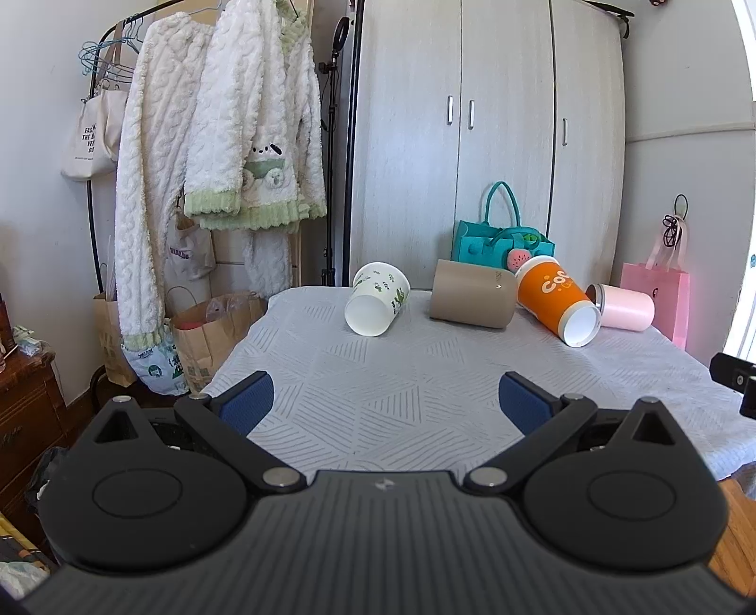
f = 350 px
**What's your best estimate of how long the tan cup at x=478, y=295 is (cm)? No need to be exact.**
10

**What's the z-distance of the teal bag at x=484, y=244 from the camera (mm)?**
953

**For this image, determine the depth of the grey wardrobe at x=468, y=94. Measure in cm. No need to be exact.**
101

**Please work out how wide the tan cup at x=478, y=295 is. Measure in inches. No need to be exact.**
3

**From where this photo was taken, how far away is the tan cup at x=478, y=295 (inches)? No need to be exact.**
16

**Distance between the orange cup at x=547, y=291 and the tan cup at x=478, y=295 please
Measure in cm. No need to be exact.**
10

